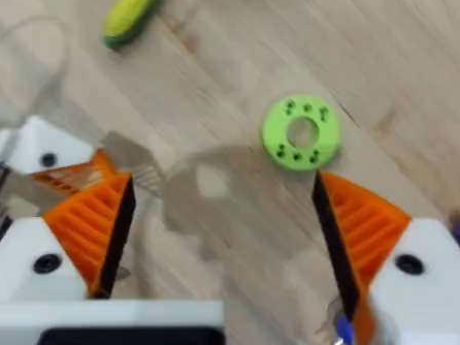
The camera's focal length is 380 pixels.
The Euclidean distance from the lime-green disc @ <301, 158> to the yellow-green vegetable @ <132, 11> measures 0.249 meters.
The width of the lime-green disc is 0.088 meters.
